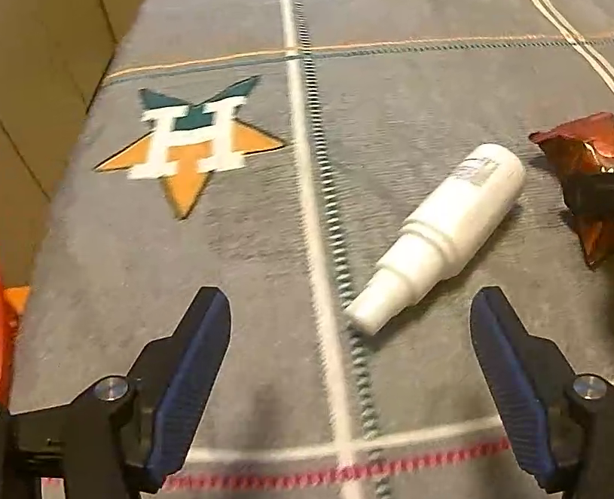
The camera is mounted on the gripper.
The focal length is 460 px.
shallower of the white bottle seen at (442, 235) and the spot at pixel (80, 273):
the white bottle seen at (442, 235)
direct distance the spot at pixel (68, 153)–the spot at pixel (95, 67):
368 millimeters
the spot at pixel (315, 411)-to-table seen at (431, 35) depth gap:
125 millimeters
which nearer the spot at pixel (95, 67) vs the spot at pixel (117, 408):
the spot at pixel (117, 408)
